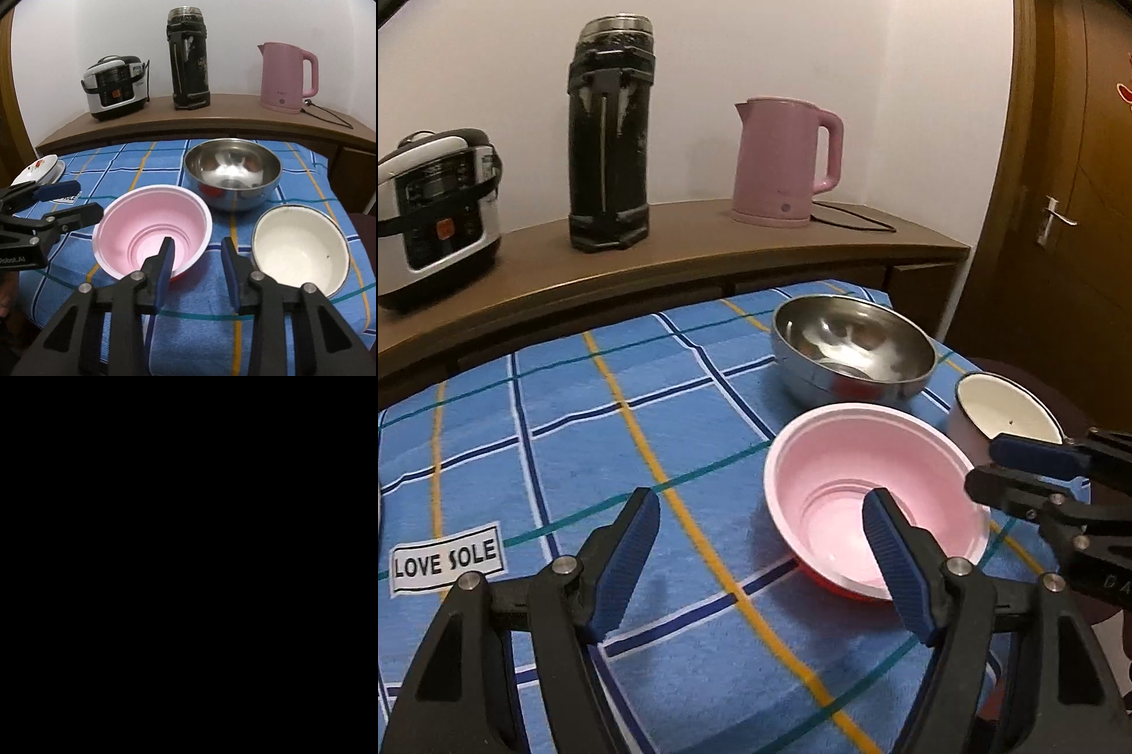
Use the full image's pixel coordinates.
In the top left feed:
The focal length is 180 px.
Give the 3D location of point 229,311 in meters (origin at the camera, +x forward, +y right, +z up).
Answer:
(0.128, 0.037, -0.112)

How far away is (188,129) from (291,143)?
0.263m

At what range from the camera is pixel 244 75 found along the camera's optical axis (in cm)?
63.7

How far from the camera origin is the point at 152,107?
0.561m

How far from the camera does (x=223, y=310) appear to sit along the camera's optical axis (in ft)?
0.425

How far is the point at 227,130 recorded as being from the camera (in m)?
0.422

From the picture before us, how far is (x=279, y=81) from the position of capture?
40.3 cm

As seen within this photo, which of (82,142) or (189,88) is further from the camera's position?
(82,142)

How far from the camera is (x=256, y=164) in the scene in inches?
9.42

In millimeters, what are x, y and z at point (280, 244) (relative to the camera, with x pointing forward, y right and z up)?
(171, 102, -62)

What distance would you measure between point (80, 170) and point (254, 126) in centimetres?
43.3

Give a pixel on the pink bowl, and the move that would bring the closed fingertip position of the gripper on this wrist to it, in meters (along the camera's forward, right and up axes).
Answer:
[155,223], offset (0.077, -0.046, 0.002)

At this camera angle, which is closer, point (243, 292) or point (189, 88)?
point (243, 292)

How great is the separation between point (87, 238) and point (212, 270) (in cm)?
17.1

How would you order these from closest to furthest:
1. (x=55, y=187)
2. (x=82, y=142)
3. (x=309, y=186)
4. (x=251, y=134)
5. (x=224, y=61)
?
(x=55, y=187) → (x=309, y=186) → (x=251, y=134) → (x=82, y=142) → (x=224, y=61)

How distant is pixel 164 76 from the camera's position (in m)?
0.681

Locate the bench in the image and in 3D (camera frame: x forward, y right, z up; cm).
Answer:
(201, 326), at (11.9, 1.1, -12.1)

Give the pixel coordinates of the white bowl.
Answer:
(300, 248)

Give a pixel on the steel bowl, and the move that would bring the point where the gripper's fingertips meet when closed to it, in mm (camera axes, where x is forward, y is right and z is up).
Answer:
[232,173], offset (130, 58, 65)

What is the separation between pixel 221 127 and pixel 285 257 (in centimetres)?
33.7

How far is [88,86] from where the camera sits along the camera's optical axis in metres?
0.427
